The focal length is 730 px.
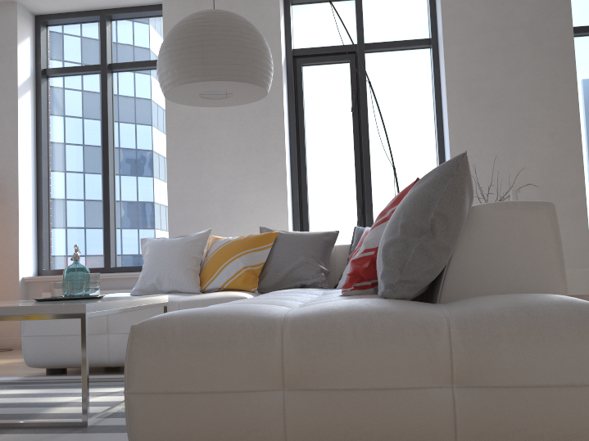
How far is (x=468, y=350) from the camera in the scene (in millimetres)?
1771

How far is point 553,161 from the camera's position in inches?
224

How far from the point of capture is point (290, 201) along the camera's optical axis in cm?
608

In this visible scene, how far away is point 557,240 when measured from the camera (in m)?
2.27

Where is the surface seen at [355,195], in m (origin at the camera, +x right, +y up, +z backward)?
(0.52, 0.22, -6.29)

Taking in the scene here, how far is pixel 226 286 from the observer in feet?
15.0

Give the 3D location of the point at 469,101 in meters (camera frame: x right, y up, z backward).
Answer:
(1.39, 0.94, -5.79)

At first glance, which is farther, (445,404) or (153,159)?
(153,159)

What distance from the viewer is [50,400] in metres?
3.16

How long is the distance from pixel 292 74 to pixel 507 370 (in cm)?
486

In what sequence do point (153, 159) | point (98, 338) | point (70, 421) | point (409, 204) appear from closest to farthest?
point (409, 204) < point (70, 421) < point (98, 338) < point (153, 159)

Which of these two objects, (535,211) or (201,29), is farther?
(201,29)

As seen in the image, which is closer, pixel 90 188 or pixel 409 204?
pixel 409 204

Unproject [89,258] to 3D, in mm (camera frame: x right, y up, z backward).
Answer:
(-1844, -339, -6484)

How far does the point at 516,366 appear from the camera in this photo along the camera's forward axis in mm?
1749

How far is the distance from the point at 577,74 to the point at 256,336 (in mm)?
5228

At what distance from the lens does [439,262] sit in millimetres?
2160

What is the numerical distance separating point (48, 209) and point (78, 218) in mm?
298

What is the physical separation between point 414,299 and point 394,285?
1.10 metres

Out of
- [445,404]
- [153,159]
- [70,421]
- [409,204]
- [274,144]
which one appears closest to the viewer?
[445,404]

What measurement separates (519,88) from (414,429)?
4.52m

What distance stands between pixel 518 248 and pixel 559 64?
3.96 m

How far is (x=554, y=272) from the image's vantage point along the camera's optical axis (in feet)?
7.42
